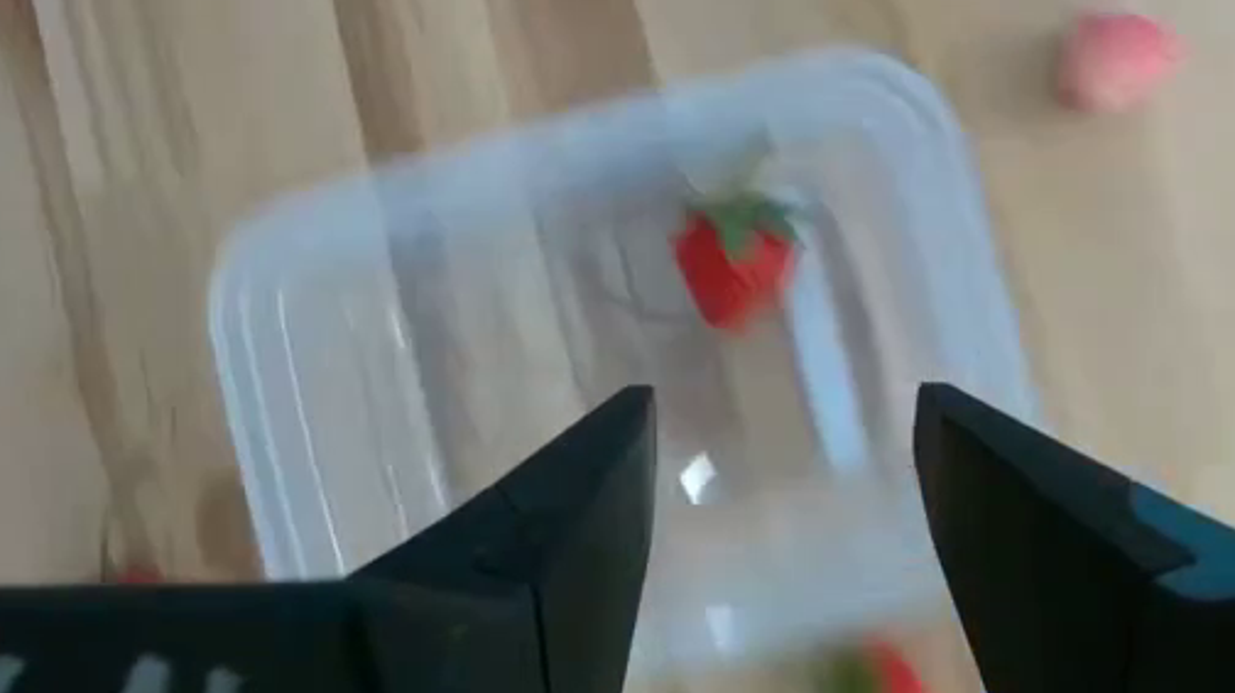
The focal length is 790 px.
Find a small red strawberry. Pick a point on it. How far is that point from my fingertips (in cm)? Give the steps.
Where the fingertips would meet: pixel (794, 421), depth ≈ 10.9 cm
Small red strawberry: pixel (736, 246), depth ≈ 21.0 cm
Forward = object depth - fingertip depth = 21.0 - 10.9 = 10.1 cm
Right of the fingertips ≈ -0.6 cm
Down from the fingertips ≈ -2.9 cm
Total distance = sqrt(forward^2 + right^2 + down^2) = sqrt(10.1^2 + (-0.6)^2 + (-2.9)^2) = 10.5 cm
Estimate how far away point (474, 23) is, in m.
0.227
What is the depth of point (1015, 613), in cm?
7.7
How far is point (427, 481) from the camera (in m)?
0.223
